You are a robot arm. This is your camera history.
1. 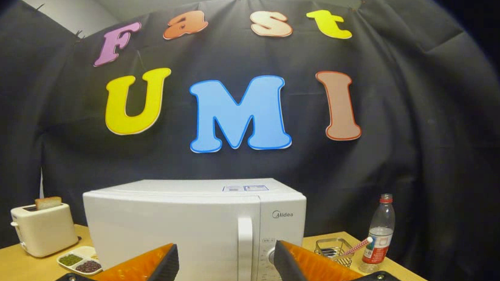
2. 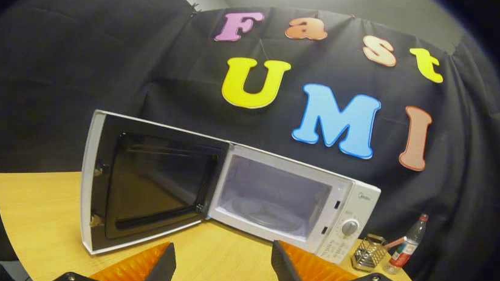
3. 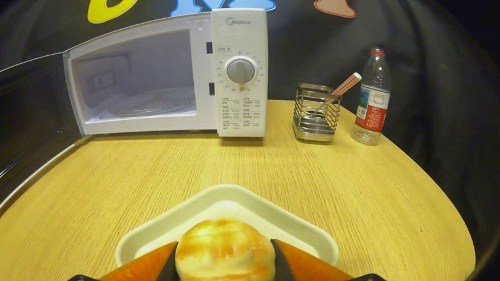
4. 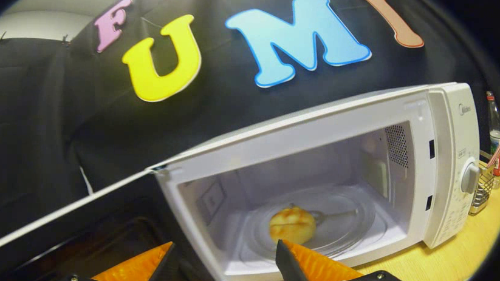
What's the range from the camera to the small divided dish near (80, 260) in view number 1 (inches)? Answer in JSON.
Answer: {"answer_in": 11}
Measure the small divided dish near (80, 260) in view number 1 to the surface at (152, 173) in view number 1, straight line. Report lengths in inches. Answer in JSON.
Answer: {"answer_in": 17}
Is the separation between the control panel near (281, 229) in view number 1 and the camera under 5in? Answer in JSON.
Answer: {"answer": false}
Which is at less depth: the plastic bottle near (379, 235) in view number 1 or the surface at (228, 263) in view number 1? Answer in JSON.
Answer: {"answer": "surface at (228, 263) in view number 1"}
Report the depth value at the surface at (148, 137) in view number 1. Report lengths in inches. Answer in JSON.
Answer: {"answer_in": 26}
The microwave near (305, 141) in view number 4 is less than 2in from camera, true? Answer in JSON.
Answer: {"answer": false}
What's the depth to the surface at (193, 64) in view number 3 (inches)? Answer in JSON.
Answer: {"answer_in": 10}
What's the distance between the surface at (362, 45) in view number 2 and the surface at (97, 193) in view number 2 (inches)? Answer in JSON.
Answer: {"answer_in": 46}
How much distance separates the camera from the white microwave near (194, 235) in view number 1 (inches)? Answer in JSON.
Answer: {"answer_in": 10}
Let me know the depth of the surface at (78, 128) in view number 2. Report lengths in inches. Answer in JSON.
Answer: {"answer_in": 27}
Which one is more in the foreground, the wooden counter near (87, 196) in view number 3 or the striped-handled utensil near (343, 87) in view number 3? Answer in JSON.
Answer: {"answer": "wooden counter"}
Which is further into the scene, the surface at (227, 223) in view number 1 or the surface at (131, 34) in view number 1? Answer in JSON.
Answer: {"answer": "surface at (131, 34) in view number 1"}
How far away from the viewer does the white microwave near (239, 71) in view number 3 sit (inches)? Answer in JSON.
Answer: {"answer_in": 10}
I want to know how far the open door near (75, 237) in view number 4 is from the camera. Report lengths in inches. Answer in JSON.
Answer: {"answer_in": 3}
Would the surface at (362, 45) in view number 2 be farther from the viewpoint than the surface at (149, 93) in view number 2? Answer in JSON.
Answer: {"answer": false}
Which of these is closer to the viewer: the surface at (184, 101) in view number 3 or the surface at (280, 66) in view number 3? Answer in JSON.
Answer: {"answer": "surface at (184, 101) in view number 3"}
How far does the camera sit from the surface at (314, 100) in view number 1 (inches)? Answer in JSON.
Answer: {"answer_in": 26}
